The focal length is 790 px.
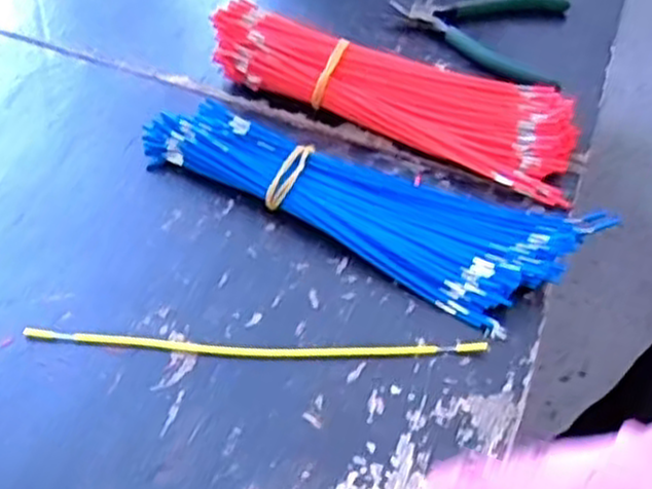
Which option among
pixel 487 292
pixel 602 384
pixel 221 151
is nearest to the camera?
pixel 487 292

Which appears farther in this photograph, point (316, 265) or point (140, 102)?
point (140, 102)

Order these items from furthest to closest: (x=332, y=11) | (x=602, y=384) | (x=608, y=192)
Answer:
(x=608, y=192)
(x=602, y=384)
(x=332, y=11)

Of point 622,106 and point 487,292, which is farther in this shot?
point 622,106

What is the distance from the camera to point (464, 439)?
0.367 meters

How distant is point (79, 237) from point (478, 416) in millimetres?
239

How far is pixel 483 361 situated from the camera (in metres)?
0.399

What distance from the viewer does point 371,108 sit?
19.93 inches

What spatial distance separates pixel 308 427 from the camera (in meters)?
0.367

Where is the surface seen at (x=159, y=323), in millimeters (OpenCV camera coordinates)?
(-85, 40, 408)

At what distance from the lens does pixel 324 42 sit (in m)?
0.533

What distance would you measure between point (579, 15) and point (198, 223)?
1.286ft

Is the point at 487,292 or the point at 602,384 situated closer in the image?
the point at 487,292

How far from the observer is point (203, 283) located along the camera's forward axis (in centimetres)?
42.7

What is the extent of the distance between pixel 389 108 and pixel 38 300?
243 millimetres

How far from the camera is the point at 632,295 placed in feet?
3.975

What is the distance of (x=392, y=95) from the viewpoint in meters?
0.513

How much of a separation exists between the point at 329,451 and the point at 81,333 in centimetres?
13.9

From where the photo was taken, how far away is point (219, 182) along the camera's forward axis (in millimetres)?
477

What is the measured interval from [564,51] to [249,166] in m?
0.341

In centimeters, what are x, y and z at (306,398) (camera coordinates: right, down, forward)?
(-0.9, 7.3, 37.9)

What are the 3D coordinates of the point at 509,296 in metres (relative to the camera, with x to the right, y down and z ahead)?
(0.096, 0.027, 0.417)

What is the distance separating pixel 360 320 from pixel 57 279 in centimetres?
16.3
